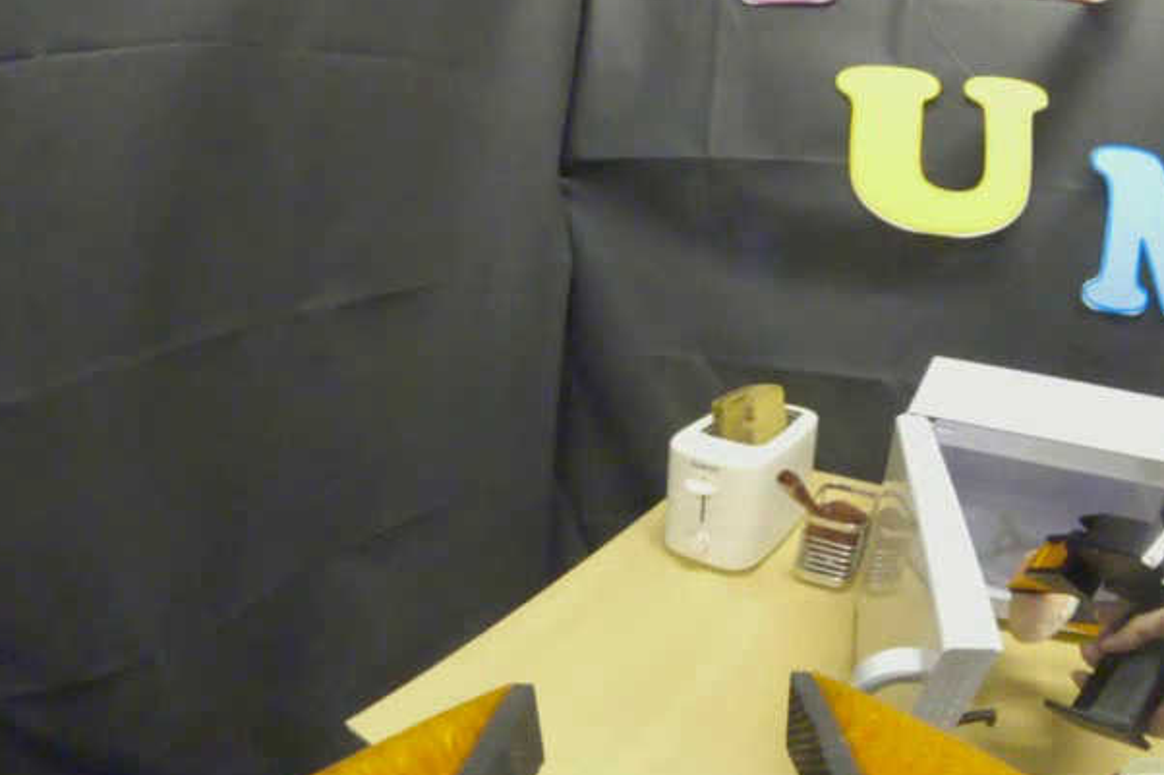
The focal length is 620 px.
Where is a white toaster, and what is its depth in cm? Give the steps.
Location: (729, 511)
Edges: (667, 480), (784, 489)
Span in the image = sqrt((784 - 667)^2 + (489 - 480)^2) = 117 px
Physical span: about 14.1 cm
Distance from the camera = focal length * physical span / span in the image = 620 * 14.1 / 117 = 74.7 cm
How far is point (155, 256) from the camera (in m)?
0.477
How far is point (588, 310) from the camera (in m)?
1.127
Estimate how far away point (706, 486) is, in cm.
71.3
